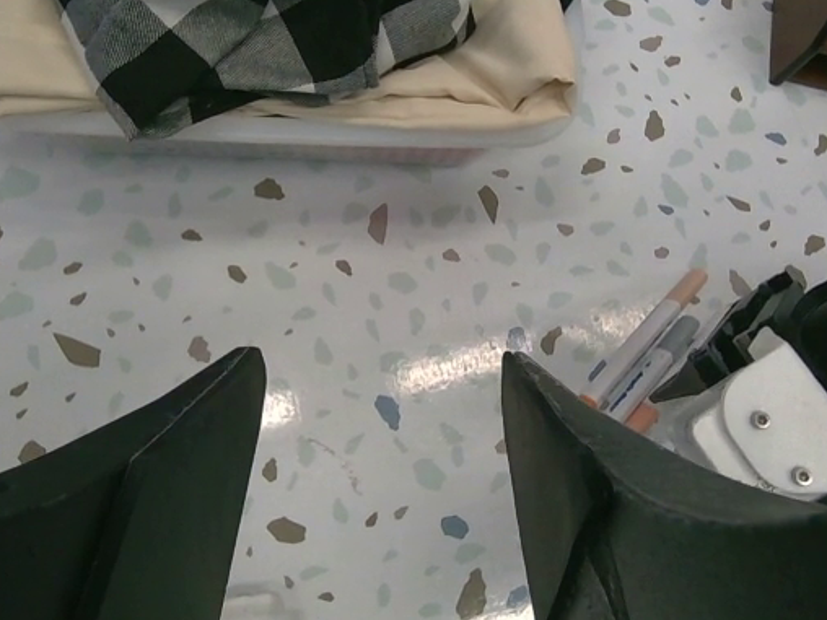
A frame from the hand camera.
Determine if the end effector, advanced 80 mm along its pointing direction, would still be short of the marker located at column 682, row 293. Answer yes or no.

Yes.

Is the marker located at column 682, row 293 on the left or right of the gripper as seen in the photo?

Right.

